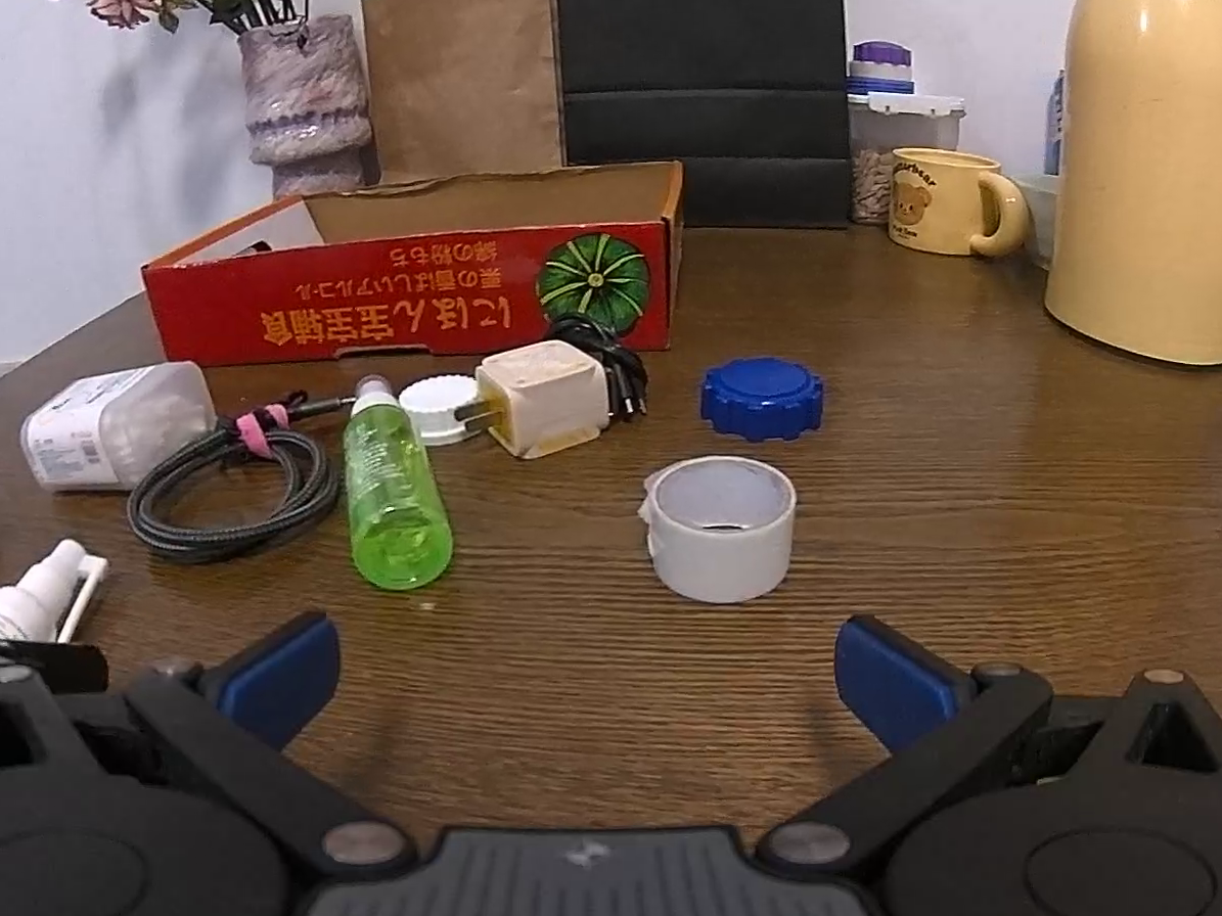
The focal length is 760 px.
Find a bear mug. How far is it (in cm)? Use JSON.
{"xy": [947, 204], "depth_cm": 53.8}
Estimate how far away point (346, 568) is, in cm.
25.0
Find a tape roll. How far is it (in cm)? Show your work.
Location: (722, 542)
Edge pixels: (646, 530), (793, 530)
Size in the image = 793 - 646 = 147 px
Actual size ≈ 4.4 cm
Distance = focal length × actual size / size in the image = 760 × 4.4 / 147 = 22.7 cm
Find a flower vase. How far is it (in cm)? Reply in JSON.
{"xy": [308, 102], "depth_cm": 66.0}
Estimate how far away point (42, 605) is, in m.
0.203
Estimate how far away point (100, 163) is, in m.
0.843
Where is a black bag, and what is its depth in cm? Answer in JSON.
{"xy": [702, 51], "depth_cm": 59.3}
